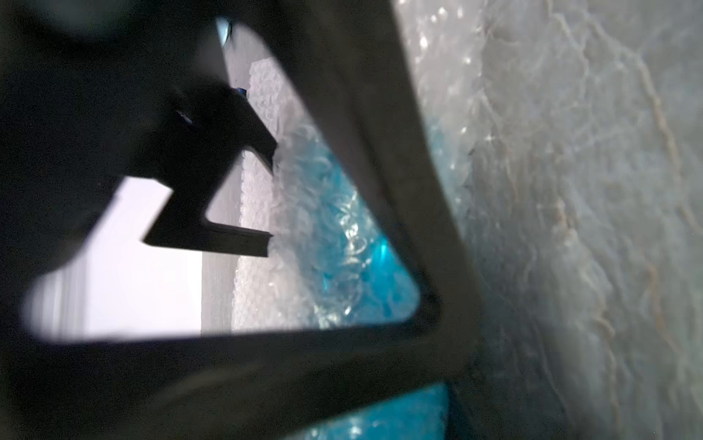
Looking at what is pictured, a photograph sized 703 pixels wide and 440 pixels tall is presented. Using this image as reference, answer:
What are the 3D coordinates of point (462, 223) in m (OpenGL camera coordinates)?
(0.041, -0.002, -0.092)

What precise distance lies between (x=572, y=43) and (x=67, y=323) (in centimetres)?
65.4

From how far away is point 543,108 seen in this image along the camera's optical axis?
74mm

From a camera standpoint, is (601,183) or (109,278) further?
(109,278)

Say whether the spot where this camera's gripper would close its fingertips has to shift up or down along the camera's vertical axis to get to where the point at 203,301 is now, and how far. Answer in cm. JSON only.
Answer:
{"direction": "down", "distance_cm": 9.2}

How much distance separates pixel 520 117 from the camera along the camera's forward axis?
78 mm

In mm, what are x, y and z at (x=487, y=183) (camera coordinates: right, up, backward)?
(47, 11, -85)

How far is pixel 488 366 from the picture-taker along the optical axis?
0.08 meters

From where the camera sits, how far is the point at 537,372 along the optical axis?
73mm

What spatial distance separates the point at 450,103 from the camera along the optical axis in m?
0.10

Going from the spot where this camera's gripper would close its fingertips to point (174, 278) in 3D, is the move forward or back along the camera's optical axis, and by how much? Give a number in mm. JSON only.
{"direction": "forward", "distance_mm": 395}

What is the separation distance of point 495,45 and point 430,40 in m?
0.03

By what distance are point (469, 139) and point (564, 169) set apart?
0.03 m

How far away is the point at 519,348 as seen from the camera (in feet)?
0.25

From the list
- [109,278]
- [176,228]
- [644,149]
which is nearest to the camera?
[644,149]

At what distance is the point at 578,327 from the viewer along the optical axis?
0.07 m

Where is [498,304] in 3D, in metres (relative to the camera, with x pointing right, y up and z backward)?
(0.048, -0.027, -0.082)

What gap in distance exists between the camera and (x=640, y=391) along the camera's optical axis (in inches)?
2.30

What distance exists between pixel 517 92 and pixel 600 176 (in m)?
0.03

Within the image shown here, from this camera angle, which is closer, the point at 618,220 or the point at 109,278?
the point at 618,220

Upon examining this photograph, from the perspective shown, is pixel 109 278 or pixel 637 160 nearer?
pixel 637 160

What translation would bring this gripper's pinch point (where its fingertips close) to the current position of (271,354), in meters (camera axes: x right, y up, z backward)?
(-0.015, 0.028, 0.051)

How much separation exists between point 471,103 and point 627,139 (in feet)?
0.14

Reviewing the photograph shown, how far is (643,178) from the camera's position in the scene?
2.31 inches

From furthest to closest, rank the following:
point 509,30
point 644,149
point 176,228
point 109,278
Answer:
point 109,278, point 176,228, point 509,30, point 644,149

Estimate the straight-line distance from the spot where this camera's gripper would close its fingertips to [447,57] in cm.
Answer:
11.5
